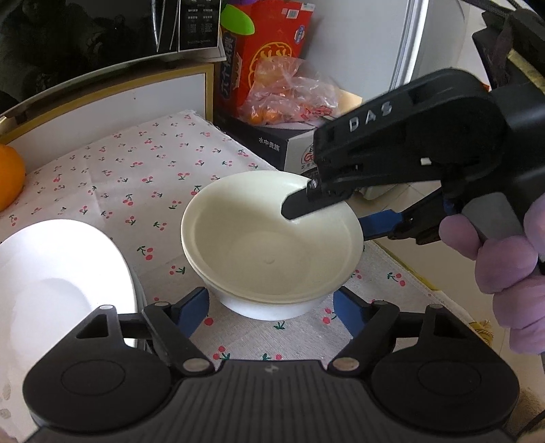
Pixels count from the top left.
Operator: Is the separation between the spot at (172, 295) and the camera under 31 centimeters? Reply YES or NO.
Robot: YES.
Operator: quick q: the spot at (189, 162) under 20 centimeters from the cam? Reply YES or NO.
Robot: NO.
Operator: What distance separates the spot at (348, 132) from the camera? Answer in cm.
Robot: Somewhere near 9.0 centimeters.
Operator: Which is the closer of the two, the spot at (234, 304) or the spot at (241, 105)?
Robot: The spot at (234, 304) is nearer the lens.
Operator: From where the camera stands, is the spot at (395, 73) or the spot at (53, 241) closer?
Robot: The spot at (53, 241) is closer to the camera.
